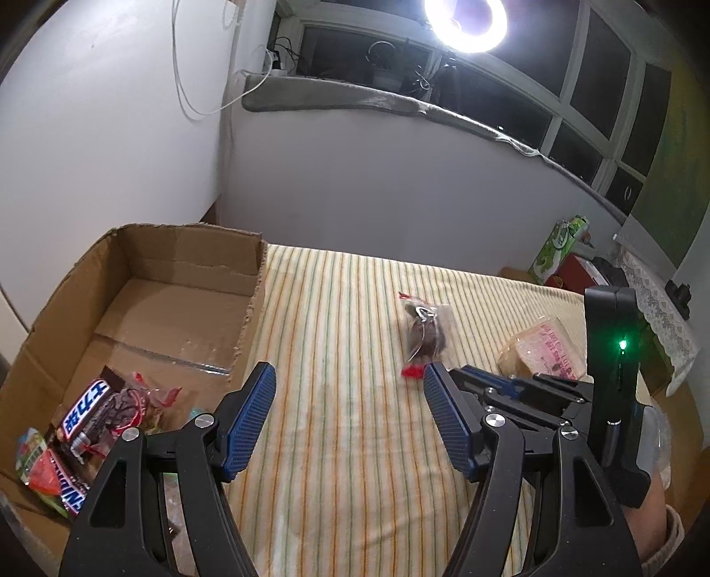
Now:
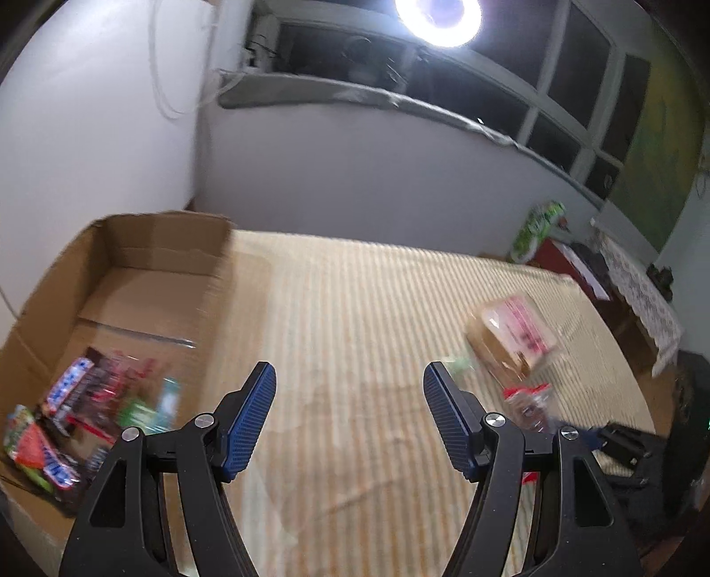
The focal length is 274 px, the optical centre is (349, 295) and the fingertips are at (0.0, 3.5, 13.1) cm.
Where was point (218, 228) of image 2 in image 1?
[246, 244]
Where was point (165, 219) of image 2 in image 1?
[189, 232]
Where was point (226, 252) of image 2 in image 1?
[255, 270]
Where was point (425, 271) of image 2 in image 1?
[459, 294]
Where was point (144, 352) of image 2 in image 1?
[167, 377]
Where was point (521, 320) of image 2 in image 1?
[553, 349]
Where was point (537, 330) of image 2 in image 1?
[568, 359]
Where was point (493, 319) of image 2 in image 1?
[526, 348]
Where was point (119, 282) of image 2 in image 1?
[138, 295]
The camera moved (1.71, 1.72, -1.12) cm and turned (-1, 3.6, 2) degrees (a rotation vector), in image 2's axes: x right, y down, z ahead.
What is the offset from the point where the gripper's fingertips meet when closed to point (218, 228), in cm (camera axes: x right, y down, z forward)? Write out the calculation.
In image 1: (246, 244)
Lens distortion: too large to triangulate
Estimated depth ≈ 20.5 cm
Right of the camera ≈ -11.0 cm
Down from the camera ≈ -5.6 cm
Offset = (right, down, depth) − fingertips = (-11.0, -5.6, 20.5) − (0.0, 3.5, 13.1) = (-11.0, -9.1, 7.4) cm
Between the fingers? no
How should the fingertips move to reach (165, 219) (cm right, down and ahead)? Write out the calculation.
In image 1: (189, 232)
Lens distortion: too large to triangulate
Estimated depth ≈ 19.5 cm
Right of the camera ≈ -16.2 cm
Down from the camera ≈ -6.7 cm
Offset = (right, down, depth) − fingertips = (-16.2, -6.7, 19.5) − (0.0, 3.5, 13.1) = (-16.2, -10.2, 6.4) cm
Between the fingers? no
